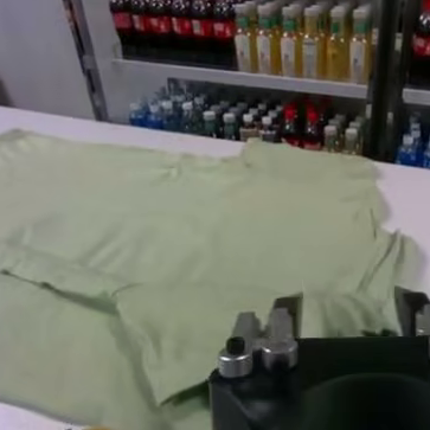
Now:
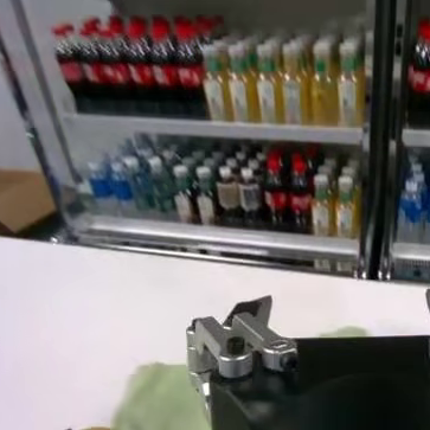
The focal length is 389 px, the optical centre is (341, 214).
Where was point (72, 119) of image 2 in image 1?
[119, 63]
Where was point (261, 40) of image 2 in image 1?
[286, 3]
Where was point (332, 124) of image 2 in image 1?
[342, 80]
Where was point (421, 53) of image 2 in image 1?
[423, 21]
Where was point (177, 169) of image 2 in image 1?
[205, 114]
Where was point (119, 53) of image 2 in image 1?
[162, 6]
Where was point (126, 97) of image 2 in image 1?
[167, 46]
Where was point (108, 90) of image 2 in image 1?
[152, 39]
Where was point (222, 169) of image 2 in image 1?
[245, 116]
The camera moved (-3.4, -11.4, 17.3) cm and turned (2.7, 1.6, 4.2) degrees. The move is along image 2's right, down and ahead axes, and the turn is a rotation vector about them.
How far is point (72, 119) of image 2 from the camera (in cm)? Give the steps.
Match in image 1: (119, 63)
Lens distortion: small
Without the rotation = (119, 63) rotated by (-2.7, -1.6, -4.2) degrees = (98, 98)
Disparity in x = 98 − 72 = 26 px
Pixels from centre = 98 − 341 = -243 px
Depth = (focal length × move right − pixels from centre × move ahead) ÷ disparity = (389 × (-3.4) − (-243) × 17.3) ÷ 26 = (-1322.6 − (-4203.9)) ÷ 26 = 2881.3 ÷ 26 = 110.8 cm
